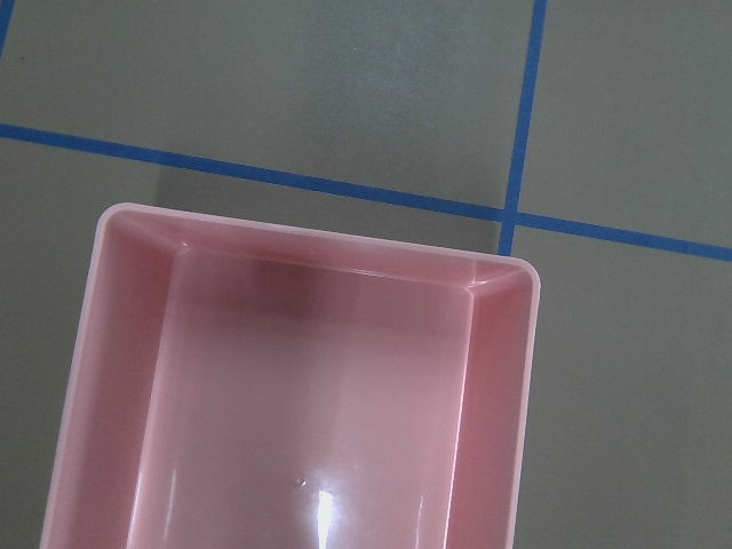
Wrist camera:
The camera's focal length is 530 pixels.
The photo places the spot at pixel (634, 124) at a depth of 0.419 m.
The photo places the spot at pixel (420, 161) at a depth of 0.408 m.
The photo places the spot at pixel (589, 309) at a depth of 0.405 m.
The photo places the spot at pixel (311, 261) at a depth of 0.383 m.
